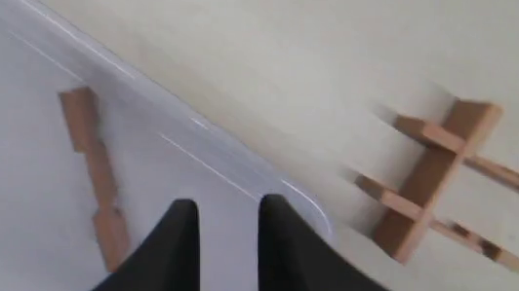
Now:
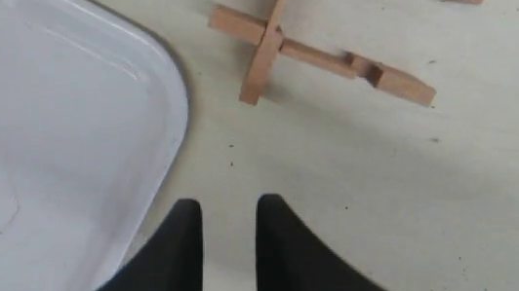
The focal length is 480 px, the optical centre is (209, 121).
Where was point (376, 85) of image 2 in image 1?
[494, 259]
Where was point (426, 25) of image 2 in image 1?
[514, 214]
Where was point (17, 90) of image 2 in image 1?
hidden
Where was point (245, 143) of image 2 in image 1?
hidden
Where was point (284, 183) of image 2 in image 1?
out of view
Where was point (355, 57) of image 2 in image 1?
[470, 235]
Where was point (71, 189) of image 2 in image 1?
out of view
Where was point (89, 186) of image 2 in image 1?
out of view
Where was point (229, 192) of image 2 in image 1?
out of view
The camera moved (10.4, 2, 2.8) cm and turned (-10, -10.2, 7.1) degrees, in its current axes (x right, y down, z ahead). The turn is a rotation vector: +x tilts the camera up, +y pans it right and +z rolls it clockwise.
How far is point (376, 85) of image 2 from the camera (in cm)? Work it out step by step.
Same point in image 1: (494, 259)
Lens distortion: small
With the camera's turn undone = (494, 259) rotated by (10, 10.2, -7.1) degrees = (625, 139)
Disparity in x = 625 - 376 = 249 px
Pixels from centre = 625 - 209 = 416 px
Depth = (focal length × move right - pixels from centre × move ahead) / disparity = (480 × 10.4 - 416 × 2.8) / 249 = (4992 - 1164.8) / 249 = 3827.2 / 249 = 15.4 cm
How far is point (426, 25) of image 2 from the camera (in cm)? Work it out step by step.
Same point in image 1: (514, 214)
Lens distortion: small
With the camera's turn undone = (514, 214) rotated by (10, 10.2, -7.1) degrees = (651, 87)
Disparity in x = 651 - 426 = 225 px
Pixels from centre = 651 - 209 = 442 px
Depth = (focal length × move right - pixels from centre × move ahead) / disparity = (480 × 10.4 - 442 × 2.8) / 225 = (4992 - 1237.6) / 225 = 3754.4 / 225 = 16.7 cm
